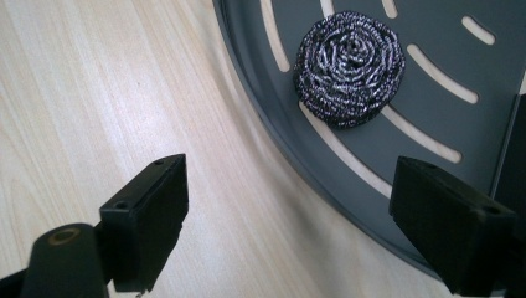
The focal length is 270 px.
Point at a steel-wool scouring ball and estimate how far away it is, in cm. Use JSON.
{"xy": [350, 68], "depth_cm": 13.6}
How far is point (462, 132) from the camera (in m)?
0.171
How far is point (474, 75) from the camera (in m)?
0.173
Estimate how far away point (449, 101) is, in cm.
17.2
